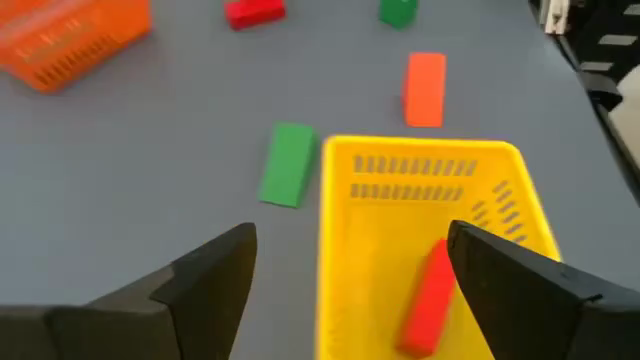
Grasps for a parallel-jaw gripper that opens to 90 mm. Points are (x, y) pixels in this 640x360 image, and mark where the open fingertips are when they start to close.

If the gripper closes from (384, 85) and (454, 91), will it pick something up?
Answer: Yes

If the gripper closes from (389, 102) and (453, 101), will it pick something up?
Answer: Yes

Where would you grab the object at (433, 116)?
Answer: [[390, 99], [451, 99]]

